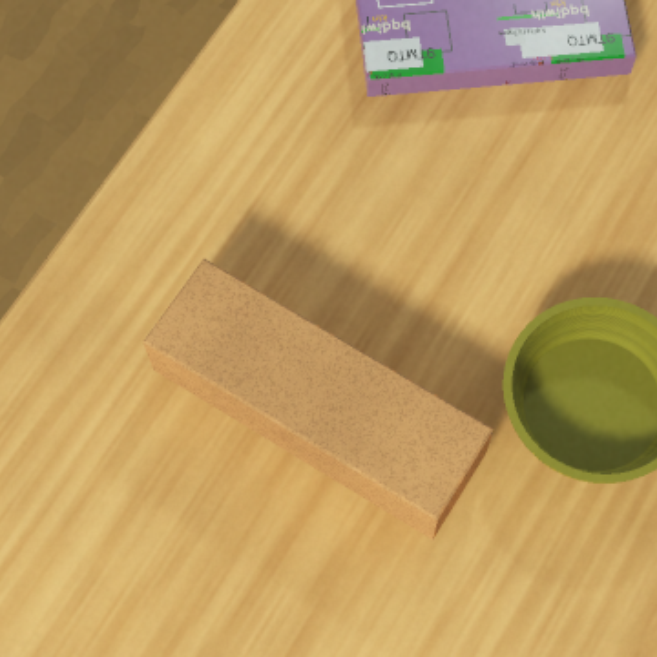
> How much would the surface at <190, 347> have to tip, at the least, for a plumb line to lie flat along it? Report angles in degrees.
90
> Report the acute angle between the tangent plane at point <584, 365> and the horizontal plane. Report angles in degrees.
0
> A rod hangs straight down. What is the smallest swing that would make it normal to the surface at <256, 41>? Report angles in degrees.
0
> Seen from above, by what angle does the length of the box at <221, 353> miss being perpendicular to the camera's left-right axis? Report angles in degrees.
55
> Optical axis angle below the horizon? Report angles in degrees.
69
